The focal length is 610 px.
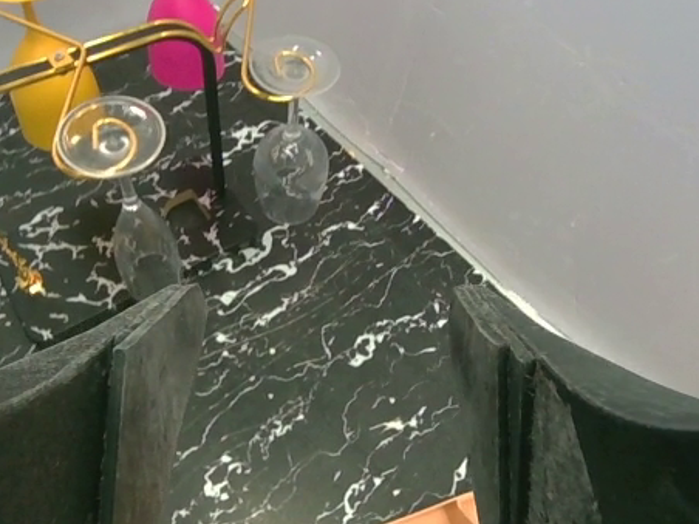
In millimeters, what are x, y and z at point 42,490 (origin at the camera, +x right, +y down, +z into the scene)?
(-37, 27, 74)

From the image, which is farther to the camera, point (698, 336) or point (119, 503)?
point (698, 336)

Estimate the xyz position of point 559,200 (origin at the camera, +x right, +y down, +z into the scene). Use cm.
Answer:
(22.1, -6.6, 63.6)

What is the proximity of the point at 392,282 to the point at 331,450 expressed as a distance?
0.206 metres

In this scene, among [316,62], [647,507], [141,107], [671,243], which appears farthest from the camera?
[671,243]

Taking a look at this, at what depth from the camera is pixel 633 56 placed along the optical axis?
1.629ft

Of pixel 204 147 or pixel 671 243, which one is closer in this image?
pixel 671 243

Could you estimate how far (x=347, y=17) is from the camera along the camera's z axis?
722 mm

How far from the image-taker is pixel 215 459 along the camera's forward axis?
1.946ft

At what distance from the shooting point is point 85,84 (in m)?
0.508

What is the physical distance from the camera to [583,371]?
0.089 m

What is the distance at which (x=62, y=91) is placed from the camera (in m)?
0.554

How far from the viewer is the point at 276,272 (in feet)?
2.312

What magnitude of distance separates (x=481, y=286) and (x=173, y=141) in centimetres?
43.1

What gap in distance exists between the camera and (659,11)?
46.2 cm

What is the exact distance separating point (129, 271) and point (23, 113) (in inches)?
7.38

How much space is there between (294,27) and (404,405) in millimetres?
512

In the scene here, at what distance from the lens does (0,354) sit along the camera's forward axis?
2.016 feet

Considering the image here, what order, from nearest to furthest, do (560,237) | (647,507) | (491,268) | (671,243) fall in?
1. (647,507)
2. (671,243)
3. (560,237)
4. (491,268)

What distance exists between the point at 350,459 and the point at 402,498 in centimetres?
6.2

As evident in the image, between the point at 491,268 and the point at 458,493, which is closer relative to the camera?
the point at 458,493

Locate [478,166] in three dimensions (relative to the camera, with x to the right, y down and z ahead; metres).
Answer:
(0.149, -0.111, 0.694)

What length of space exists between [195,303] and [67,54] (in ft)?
1.275
